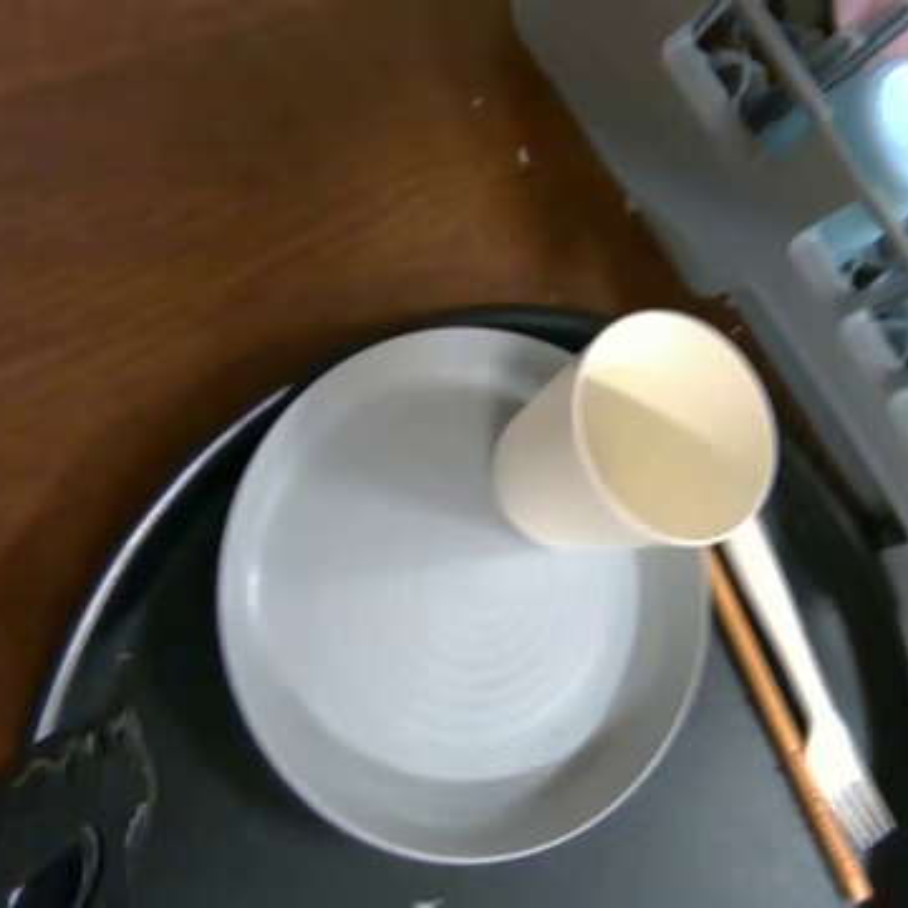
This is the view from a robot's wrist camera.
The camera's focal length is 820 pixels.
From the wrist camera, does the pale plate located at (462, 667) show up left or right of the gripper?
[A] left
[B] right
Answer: A
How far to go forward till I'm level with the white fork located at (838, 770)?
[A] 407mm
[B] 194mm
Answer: B
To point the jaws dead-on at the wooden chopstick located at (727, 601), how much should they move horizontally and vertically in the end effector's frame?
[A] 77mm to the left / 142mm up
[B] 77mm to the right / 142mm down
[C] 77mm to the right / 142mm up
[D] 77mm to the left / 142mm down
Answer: B
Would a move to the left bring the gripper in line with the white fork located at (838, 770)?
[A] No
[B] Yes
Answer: A
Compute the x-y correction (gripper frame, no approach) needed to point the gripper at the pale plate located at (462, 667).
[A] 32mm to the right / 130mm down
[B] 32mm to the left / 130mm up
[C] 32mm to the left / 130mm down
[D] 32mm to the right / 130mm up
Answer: C
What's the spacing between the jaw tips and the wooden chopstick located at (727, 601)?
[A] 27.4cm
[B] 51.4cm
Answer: A
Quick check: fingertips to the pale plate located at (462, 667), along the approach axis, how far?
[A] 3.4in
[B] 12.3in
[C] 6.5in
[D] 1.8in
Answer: C
